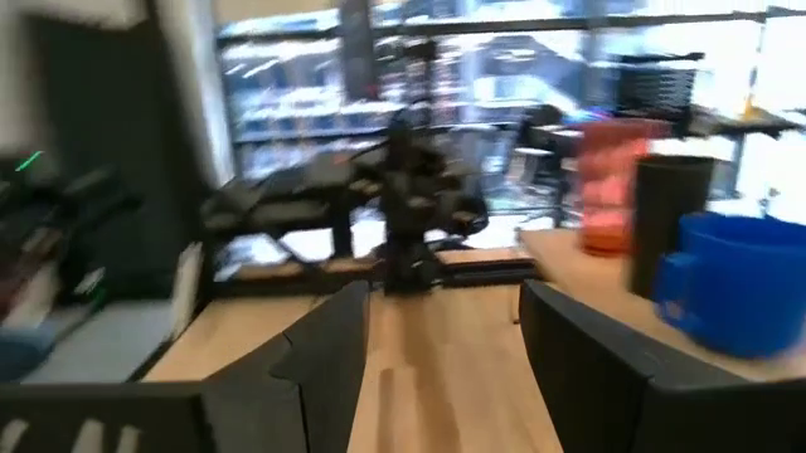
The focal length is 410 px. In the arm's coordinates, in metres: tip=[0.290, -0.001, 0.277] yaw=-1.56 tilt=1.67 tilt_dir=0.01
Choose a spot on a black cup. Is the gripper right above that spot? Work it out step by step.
Black cup: pixel (673, 176)
Where the gripper would land: below the image
Gap right in the image ≈ 0.216 m
Gap up in the image ≈ 0.248 m
Image right, in the arm's axes = (cos(yaw), sin(yaw)) = (cos(-1.56), sin(-1.56)) = (0.011, -1.000)
Image up, in the arm's axes = (-sin(yaw), cos(yaw)) = (1.000, 0.011)
Move = gap right × image right + gap up × image up = 0.216 × (0.011, -1.000) + 0.248 × (1.000, 0.011) = (0.250, -0.213) m
New position = tip + move = (0.290, -0.001) + (0.250, -0.213) = (0.540, -0.214) m
Distance to move = √(0.250² + (-0.213)²) = 0.328 m
Lined up (within 0.02 m)? 0.328 ≥ 0.02, so no
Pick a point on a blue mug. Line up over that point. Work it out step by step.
Blue mug: pixel (728, 296)
Where the gripper would land: below the image
Gap right in the image ≈ 0.212 m
Gap up in the image ≈ 0.164 m
Image right, in the arm's axes = (cos(yaw), sin(yaw)) = (cos(-1.56), sin(-1.56)) = (0.011, -1.000)
Image up, in the arm's axes = (-sin(yaw), cos(yaw)) = (1.000, 0.011)
Move = gap right × image right + gap up × image up = 0.212 × (0.011, -1.000) + 0.164 × (1.000, 0.011) = (0.166, -0.210) m
New position = tip + move = (0.290, -0.001) + (0.166, -0.210) = (0.456, -0.211) m
Distance to move = √(0.166² + (-0.210)²) = 0.268 m
Lined up to begin with (within 0.02 m)? 0.268 ≥ 0.02, so no
